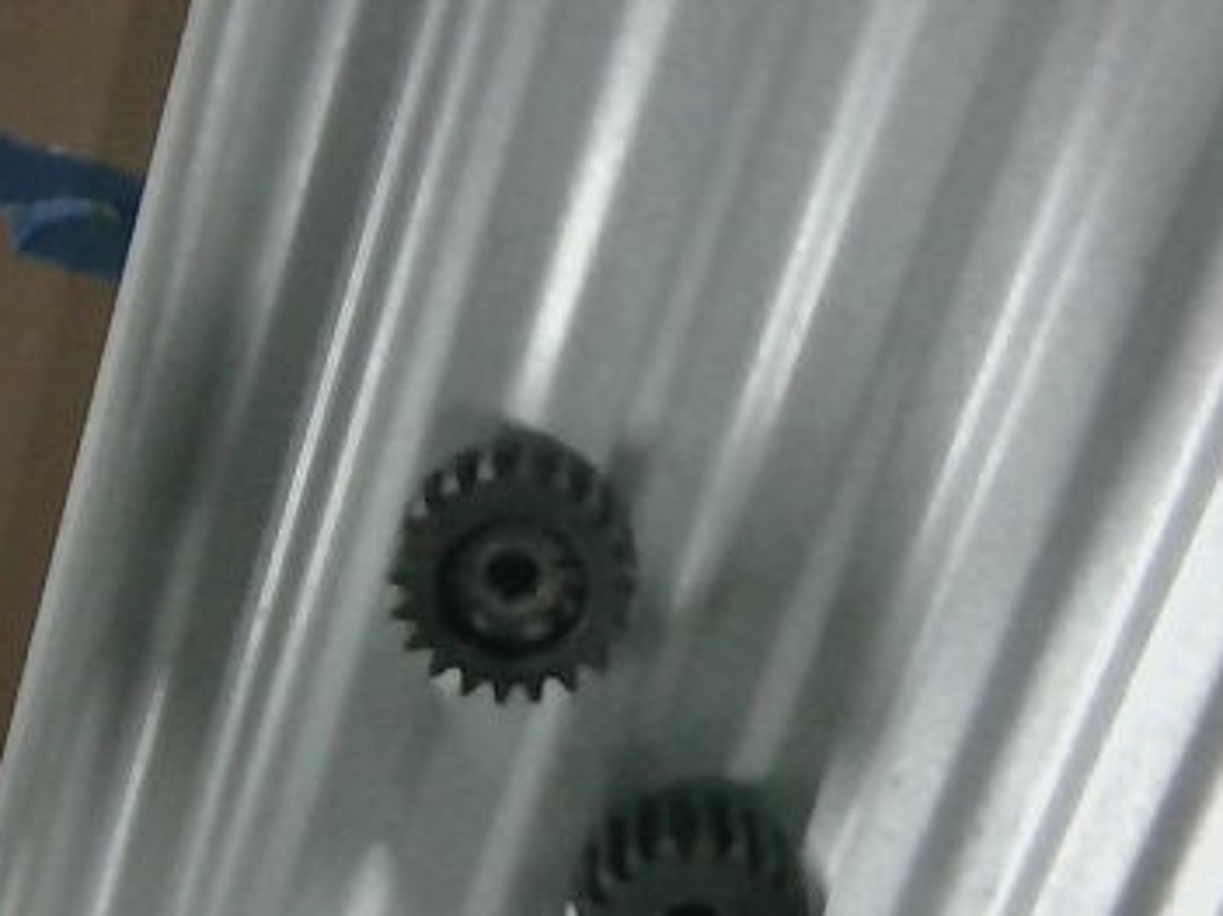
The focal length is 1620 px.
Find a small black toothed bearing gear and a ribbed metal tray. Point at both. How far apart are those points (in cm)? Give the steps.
Small black toothed bearing gear: pixel (513, 562), depth ≈ 13.5 cm
Ribbed metal tray: pixel (1040, 123), depth ≈ 13.6 cm
Gap across the image ≈ 5.7 cm
Depth gap = 13.6 - 13.5 = 0.1 cm
Straight-line distance = √(gap across the image² + depth gap²) = √(5.7² + 0.1²) = 5.7 cm
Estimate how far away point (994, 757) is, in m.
0.148
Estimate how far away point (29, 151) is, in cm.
14.0
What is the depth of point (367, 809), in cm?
15.1
